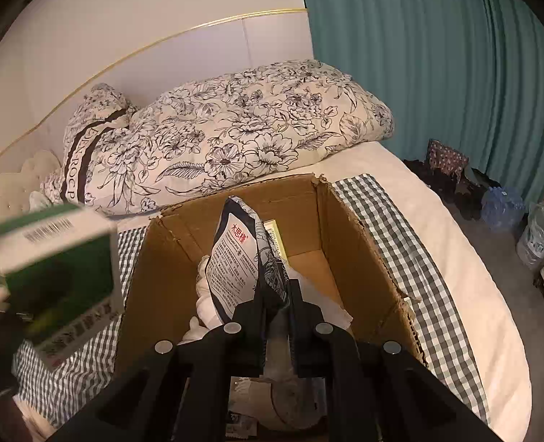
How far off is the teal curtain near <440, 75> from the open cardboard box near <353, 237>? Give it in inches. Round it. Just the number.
65

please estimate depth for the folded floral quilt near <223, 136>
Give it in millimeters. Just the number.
532

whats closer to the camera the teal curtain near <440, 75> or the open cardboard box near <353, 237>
open cardboard box

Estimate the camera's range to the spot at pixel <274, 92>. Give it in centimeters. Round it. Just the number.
60

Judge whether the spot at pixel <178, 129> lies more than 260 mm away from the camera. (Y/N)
Y

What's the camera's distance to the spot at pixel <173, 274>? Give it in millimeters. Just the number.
272

